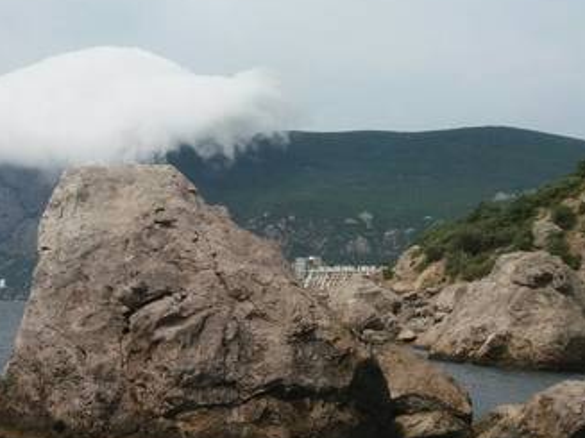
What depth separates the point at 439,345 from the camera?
56.3 meters

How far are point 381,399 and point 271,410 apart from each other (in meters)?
3.27

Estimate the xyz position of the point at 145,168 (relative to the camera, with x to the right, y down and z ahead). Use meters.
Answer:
(-4.02, -1.37, 26.29)

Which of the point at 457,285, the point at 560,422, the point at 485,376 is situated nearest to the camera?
the point at 560,422

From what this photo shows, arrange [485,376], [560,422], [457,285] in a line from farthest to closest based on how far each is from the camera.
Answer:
[457,285] > [485,376] > [560,422]

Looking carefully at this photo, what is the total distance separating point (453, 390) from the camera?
1053 inches

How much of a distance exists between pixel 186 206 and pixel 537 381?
2448 centimetres

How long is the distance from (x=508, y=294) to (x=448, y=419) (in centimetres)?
2878

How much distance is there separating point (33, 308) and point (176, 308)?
13.2 feet

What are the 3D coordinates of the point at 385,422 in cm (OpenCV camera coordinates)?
(230, 509, 2442)

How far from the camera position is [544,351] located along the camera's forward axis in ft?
164

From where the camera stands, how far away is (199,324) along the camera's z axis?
74.0ft

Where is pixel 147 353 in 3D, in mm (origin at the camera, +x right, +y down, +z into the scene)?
(-3408, 3161, 22504)

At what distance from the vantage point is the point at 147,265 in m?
23.5

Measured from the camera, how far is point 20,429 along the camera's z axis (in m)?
23.4

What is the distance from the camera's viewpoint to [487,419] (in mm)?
25786

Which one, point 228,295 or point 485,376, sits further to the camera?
point 485,376

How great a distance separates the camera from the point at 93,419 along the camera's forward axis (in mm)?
22355

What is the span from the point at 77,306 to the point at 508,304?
34447 mm

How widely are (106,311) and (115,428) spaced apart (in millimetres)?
2819

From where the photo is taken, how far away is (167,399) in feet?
72.9

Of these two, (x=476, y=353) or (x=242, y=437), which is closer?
(x=242, y=437)

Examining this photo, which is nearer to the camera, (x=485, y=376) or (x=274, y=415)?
(x=274, y=415)
